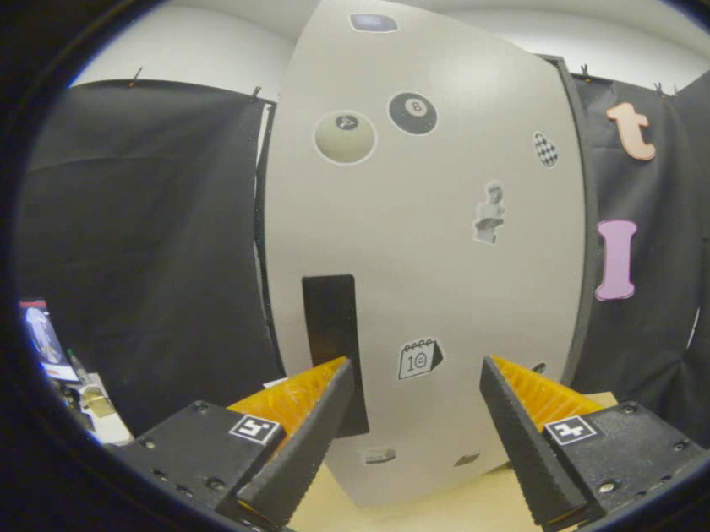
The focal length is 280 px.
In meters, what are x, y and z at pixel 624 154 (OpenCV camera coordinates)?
(0.843, -0.433, 0.498)

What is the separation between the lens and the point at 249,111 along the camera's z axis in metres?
0.93

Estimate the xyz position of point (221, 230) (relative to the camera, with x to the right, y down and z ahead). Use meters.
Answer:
(-0.487, -0.142, 0.914)

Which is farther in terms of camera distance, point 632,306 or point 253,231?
point 253,231

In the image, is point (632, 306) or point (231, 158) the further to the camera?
point (231, 158)

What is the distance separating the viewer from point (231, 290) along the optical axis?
942 mm

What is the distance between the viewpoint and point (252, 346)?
0.98 metres

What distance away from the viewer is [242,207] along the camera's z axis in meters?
0.97

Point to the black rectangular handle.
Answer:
(331, 328)

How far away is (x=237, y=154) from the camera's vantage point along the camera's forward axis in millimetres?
924

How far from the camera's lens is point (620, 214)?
547 mm

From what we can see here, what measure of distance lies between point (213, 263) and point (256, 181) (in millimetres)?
394

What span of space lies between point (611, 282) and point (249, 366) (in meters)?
1.32

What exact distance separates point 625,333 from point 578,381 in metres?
0.27

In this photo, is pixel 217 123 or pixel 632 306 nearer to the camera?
pixel 632 306

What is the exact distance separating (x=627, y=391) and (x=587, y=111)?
1.23m

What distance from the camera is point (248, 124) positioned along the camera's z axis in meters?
0.94

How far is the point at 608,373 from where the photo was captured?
603 mm
